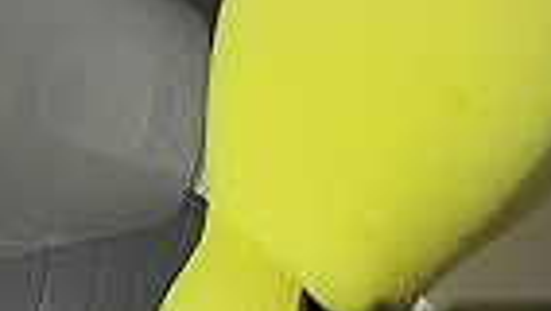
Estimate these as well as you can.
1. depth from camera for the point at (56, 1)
I'd say 14.3 in.
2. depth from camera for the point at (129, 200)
I'd say 18.7 in.
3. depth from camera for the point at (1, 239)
I'd say 15.3 in.
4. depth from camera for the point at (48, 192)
I'd say 15.7 in.
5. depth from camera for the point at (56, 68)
I'd say 14.7 in.
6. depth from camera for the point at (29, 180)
I'd say 15.0 in.
